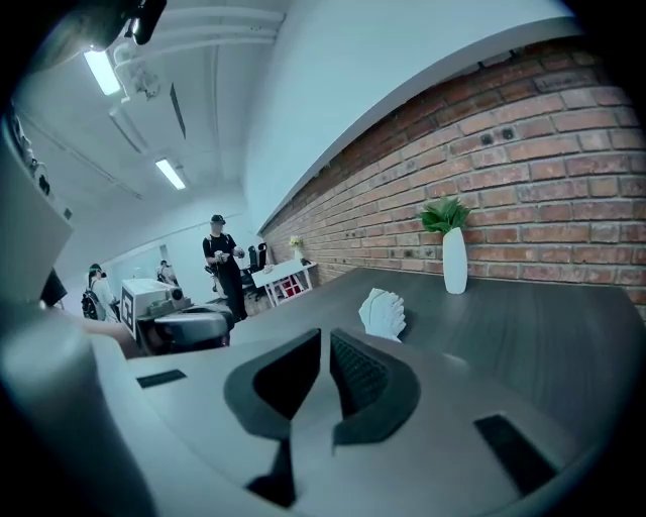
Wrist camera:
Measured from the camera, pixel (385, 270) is 0.790 m away.
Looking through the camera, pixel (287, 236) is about 2.101 m away.
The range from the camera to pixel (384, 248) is 0.758 m.
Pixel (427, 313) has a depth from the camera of 0.369 m.
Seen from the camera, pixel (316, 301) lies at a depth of 0.670 m.
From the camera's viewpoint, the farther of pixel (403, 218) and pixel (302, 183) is pixel (302, 183).
